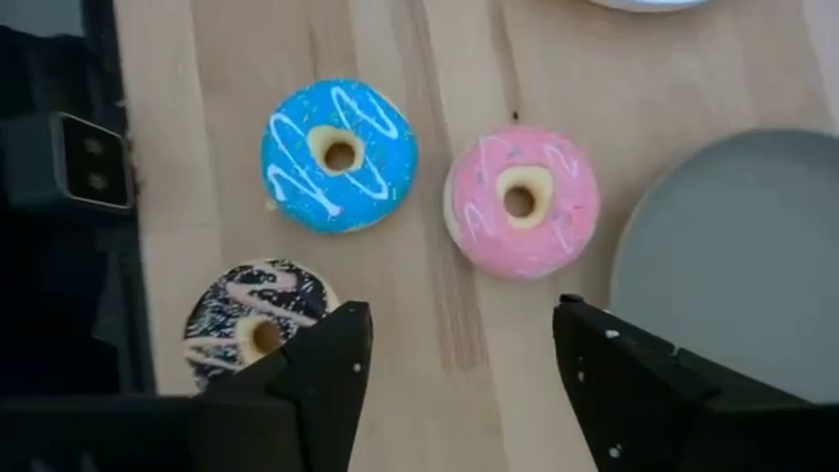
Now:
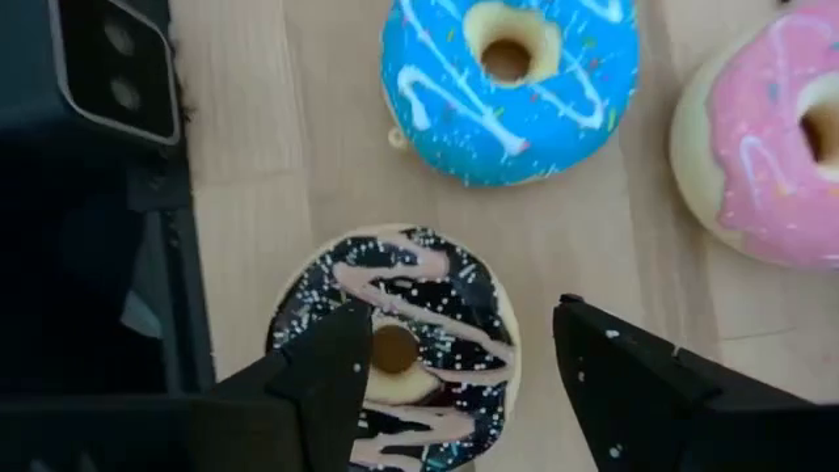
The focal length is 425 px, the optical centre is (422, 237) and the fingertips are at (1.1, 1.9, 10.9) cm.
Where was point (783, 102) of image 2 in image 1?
[486, 184]
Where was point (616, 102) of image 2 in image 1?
[397, 184]
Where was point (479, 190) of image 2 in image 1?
[325, 235]
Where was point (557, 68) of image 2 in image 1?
[361, 164]
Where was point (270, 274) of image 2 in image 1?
[193, 288]
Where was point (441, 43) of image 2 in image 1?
[291, 151]
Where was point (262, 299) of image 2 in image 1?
[185, 305]
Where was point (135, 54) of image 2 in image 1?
[103, 154]
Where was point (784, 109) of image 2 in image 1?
[487, 188]
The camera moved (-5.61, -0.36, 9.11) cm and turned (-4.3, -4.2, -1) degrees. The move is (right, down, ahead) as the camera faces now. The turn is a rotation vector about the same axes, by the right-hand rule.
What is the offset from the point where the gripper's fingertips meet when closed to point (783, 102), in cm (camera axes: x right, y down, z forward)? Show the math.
Same point in image 1: (486, 184)
Lens distortion: small
Without the rotation = (486, 184) rotated by (4.3, 4.2, 1) degrees = (521, 152)
Shift in x = 521 - 783 = -262 px
Pixels from centre = 521 - 422 = 99 px
Depth = (focal length × move right - pixels from centre × move ahead) / shift = (425 × (-5.61) - 99 × 9.11) / (-262) = (-2384.25 - 901.89) / (-262) = -3286.14 / (-262) = 12.5 cm
Right of the camera = (x - centre x) × depth / focal length = (783 - 422) × 12.5 / 425 = 10.6 cm
Down from the camera = (y - centre y) × depth / focal length = (102 - 237) × 12.5 / 425 = -4.0 cm
Offset = (right, down, depth) - fingertips = (10.6, -4.0, 12.5) - (1.1, 1.9, 10.9) = (9.5, -5.9, 1.6) cm
Would closing now pinch that exact spot? no
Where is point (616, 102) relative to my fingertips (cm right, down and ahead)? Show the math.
Same point in image 1: (397, 184)
Lens distortion: small
Without the rotation = (397, 184) rotated by (4.3, 4.2, 1) degrees = (429, 151)
Shift in x = 429 - 616 = -187 px
Pixels from centre = 429 - 422 = 7 px
Depth = (focal length × move right - pixels from centre × move ahead) / shift = (425 × (-5.61) - 7 × 9.11) / (-187) = (-2384.25 - 63.77) / (-187) = -2448.02 / (-187) = 13.1 cm
Right of the camera = (x - centre x) × depth / focal length = (616 - 422) × 13.1 / 425 = 6.0 cm
Down from the camera = (y - centre y) × depth / focal length = (102 - 237) × 13.1 / 425 = -4.2 cm
Offset = (right, down, depth) - fingertips = (6.0, -4.2, 13.1) - (1.1, 1.9, 10.9) = (4.9, -6.1, 2.2) cm
Would closing now pinch that exact spot? no
